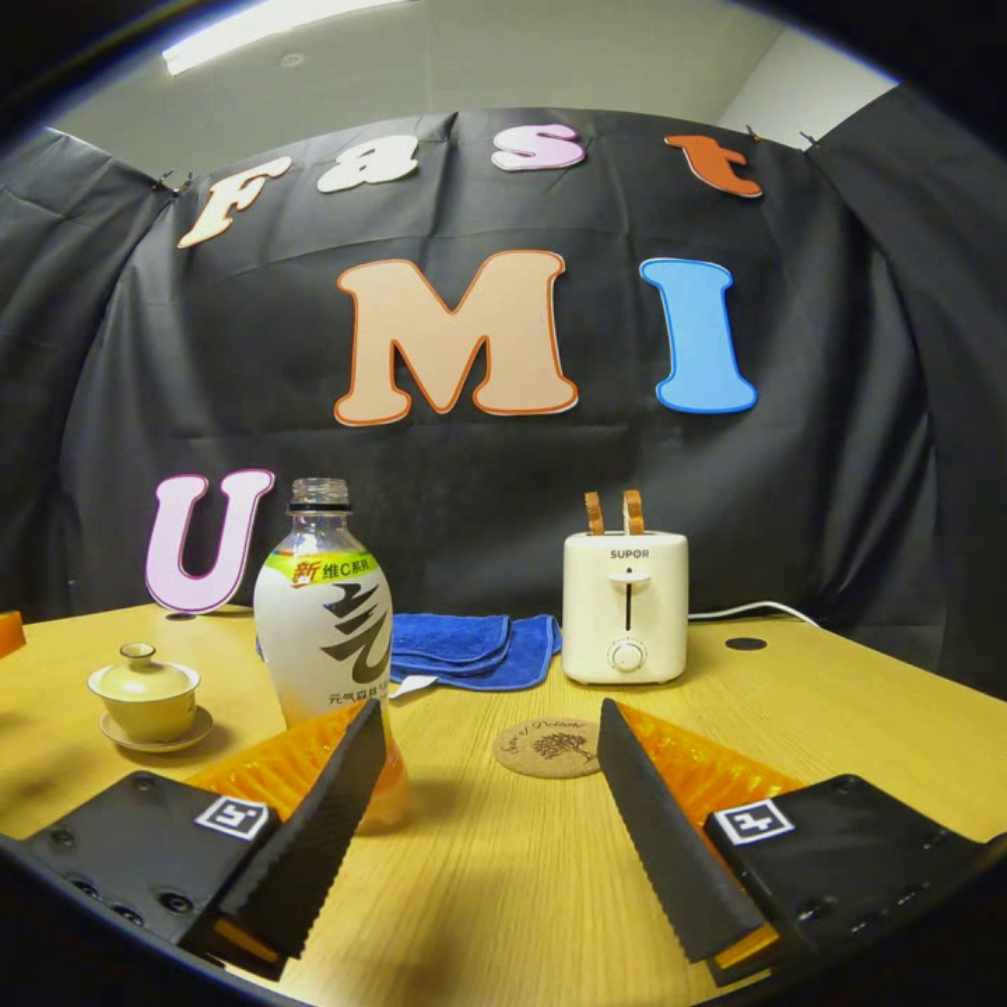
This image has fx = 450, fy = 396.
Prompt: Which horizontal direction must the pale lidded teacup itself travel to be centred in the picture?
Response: right

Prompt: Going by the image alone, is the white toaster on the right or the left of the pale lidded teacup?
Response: right

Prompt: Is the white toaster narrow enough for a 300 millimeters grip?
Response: Yes.

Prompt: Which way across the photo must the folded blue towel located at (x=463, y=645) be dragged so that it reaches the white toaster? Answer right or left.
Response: right

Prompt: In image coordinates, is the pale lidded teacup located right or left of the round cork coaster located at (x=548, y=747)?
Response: left

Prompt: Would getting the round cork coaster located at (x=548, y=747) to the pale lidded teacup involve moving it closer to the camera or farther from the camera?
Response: closer

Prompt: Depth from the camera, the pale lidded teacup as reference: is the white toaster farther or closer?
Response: farther

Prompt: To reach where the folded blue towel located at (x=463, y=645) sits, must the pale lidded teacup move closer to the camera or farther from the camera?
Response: farther

